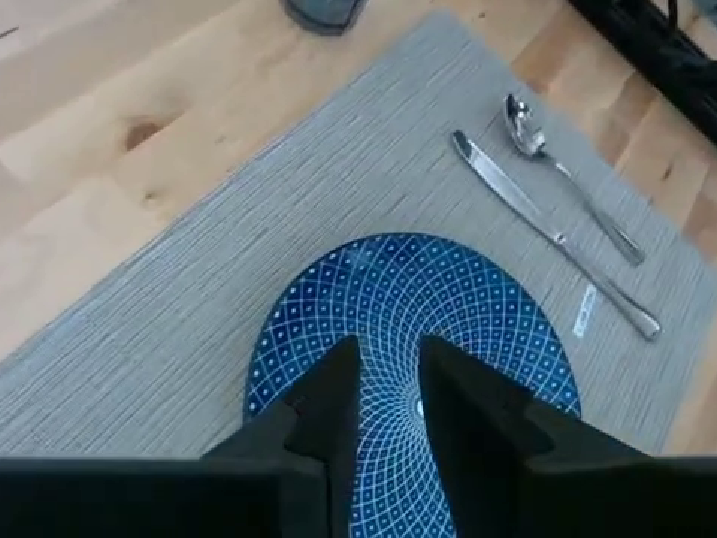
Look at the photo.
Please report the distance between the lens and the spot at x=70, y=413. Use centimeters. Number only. 24
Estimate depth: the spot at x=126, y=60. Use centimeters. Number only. 32
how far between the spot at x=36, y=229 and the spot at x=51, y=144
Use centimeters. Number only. 5
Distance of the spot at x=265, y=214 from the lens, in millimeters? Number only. 316
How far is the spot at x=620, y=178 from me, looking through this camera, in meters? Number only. 0.47
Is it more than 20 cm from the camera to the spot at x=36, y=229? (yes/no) Yes
